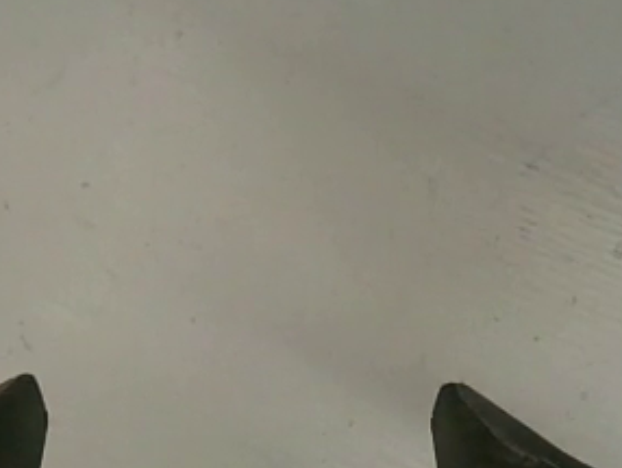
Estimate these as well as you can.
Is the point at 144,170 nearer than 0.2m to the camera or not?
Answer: No
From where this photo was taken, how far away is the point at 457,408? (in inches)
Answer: 5.3in
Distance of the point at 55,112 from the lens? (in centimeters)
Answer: 34.6cm
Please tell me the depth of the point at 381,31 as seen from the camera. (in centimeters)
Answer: 31.2cm
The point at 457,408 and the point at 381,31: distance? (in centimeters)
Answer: 20.3cm
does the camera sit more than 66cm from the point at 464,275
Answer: No
